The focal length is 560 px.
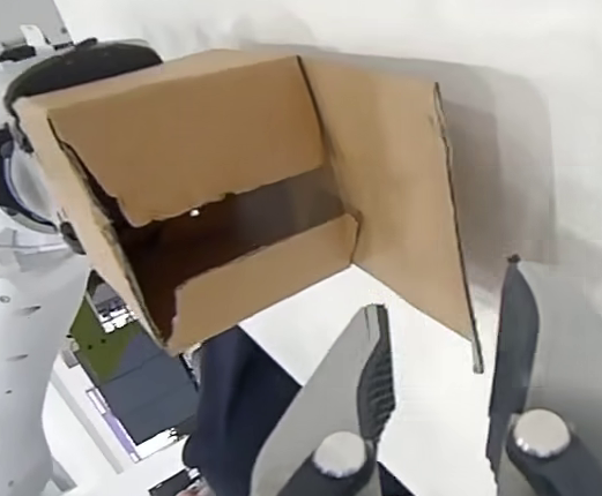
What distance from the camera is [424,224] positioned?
0.152 metres

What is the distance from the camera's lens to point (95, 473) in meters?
5.580

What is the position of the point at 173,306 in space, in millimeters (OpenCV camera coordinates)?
(-38, 17, 183)

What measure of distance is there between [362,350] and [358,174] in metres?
0.080

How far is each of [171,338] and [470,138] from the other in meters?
0.107

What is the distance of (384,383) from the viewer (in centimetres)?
11.0

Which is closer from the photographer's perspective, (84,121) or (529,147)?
(529,147)

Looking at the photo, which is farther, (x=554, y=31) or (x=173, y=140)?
(x=173, y=140)

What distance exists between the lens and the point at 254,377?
605mm

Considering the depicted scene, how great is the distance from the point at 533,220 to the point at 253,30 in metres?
0.154

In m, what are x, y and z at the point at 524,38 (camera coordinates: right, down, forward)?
(0.044, -0.044, 0.109)

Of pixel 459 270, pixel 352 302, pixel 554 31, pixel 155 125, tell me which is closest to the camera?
pixel 554 31

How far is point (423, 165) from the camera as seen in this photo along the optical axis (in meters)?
0.141

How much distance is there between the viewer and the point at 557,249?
12.7cm

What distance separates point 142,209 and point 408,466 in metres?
0.270

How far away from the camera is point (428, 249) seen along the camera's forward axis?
0.511 feet

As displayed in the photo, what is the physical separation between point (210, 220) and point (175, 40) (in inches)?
6.57

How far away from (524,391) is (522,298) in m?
0.021

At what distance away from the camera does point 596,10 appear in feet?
0.296

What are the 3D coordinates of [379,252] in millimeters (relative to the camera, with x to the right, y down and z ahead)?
(25, 0, 184)

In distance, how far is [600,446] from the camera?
0.079 m

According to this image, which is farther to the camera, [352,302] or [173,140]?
[352,302]

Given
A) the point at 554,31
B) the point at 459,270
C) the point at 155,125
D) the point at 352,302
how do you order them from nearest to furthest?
1. the point at 554,31
2. the point at 459,270
3. the point at 155,125
4. the point at 352,302
